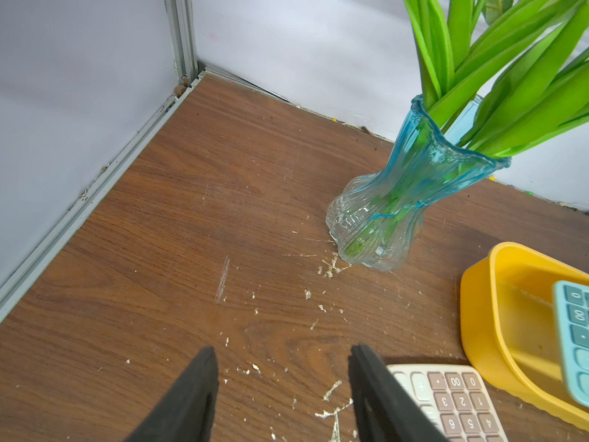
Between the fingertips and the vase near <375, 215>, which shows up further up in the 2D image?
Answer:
The vase near <375, 215>
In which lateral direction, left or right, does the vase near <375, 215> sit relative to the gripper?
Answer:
right
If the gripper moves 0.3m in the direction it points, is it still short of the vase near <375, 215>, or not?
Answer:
No
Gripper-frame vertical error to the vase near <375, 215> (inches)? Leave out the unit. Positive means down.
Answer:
+1.3
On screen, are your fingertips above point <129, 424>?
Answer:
Yes
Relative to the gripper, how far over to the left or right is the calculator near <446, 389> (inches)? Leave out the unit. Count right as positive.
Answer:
+7.0
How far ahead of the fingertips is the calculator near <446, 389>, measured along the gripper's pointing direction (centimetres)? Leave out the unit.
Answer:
9.6
